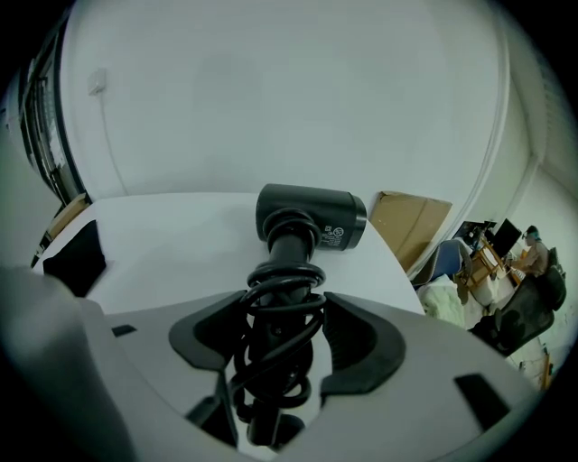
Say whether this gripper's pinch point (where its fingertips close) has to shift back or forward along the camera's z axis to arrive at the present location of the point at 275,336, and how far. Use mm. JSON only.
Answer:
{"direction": "back", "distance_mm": 33}

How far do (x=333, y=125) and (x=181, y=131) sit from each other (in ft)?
1.425

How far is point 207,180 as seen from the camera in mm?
393

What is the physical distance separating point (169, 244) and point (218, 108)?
1.157 feet

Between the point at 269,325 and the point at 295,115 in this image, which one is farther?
the point at 295,115

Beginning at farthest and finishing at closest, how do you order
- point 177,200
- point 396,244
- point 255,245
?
point 396,244 > point 177,200 > point 255,245

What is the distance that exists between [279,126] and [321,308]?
1.323 feet

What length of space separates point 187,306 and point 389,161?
1.954 feet

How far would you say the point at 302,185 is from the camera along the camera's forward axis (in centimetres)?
43.3

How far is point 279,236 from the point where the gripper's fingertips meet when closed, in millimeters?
49

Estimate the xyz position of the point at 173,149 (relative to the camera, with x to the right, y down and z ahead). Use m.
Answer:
(-0.348, -0.242, 0.313)

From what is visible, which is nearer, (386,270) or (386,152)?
(386,270)

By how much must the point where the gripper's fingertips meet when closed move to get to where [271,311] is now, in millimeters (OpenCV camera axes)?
(-3, 1, -28)

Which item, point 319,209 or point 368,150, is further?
point 368,150

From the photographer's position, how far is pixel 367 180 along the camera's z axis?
42.8 centimetres

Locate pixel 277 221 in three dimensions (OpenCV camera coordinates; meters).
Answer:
(-0.009, -0.006, 0.132)

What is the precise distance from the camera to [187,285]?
126mm

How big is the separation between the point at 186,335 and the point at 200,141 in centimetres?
45.1

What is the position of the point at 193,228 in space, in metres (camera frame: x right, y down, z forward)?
(-0.155, 0.001, 0.202)

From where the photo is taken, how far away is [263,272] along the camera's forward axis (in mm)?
95

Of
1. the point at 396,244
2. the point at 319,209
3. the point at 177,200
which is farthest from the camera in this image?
the point at 396,244

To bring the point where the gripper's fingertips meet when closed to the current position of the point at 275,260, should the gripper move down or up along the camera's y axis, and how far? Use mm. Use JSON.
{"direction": "up", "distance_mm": 29}

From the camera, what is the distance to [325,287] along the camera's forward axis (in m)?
0.133

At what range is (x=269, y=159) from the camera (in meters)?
0.373

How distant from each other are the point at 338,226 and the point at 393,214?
0.550 metres

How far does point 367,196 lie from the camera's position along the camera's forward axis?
471 millimetres

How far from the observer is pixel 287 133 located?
32.9 cm
